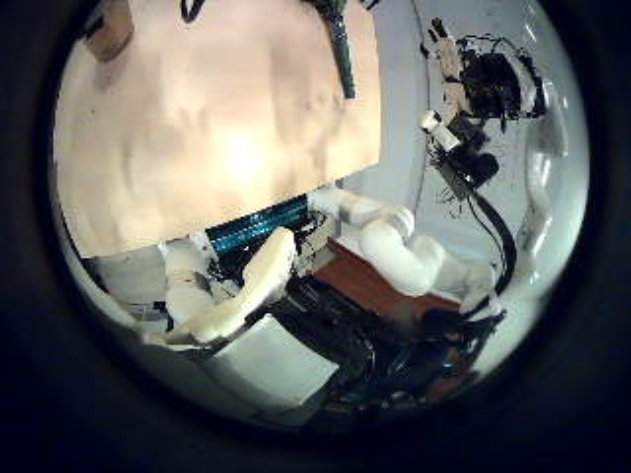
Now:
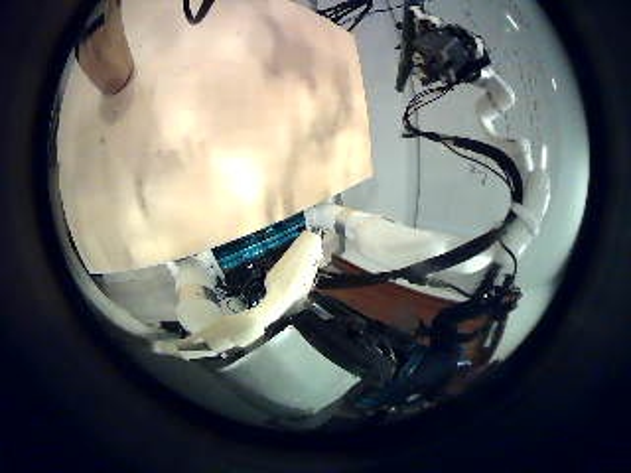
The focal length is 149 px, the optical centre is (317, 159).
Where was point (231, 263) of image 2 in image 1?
[226, 244]
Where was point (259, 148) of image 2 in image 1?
[261, 125]
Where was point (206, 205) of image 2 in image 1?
[200, 185]
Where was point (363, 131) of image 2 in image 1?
[375, 115]
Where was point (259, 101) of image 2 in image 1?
[264, 73]
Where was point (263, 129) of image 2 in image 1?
[267, 104]
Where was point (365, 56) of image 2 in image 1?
[380, 40]
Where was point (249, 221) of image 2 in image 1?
[246, 204]
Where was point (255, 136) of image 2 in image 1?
[258, 112]
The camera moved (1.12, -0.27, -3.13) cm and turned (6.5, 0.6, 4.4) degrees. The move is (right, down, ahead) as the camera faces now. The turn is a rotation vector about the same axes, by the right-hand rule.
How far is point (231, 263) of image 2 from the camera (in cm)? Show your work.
Same point in image 1: (226, 244)
Lens distortion: too large to triangulate
Depth by eye: about 34.4 cm
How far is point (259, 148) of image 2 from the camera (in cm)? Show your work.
Same point in image 1: (261, 125)
Lens distortion: small
With the camera's turn undone = (261, 125) rotated by (-6.5, -0.6, -4.4) degrees = (258, 147)
Parallax in x = 258 - 259 = -1 px, too small to triangulate
Depth by eye: about 36.0 cm
